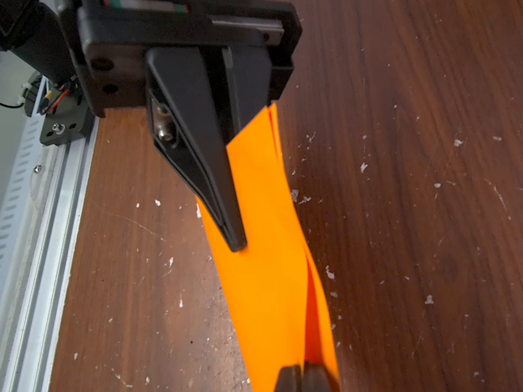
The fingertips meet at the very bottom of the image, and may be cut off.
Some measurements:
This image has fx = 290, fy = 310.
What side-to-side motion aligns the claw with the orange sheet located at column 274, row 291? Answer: 0.006 metres to the left
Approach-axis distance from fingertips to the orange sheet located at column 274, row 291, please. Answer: Approx. 0.024 metres
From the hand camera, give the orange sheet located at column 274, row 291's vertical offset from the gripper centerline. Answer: 0.016 metres up
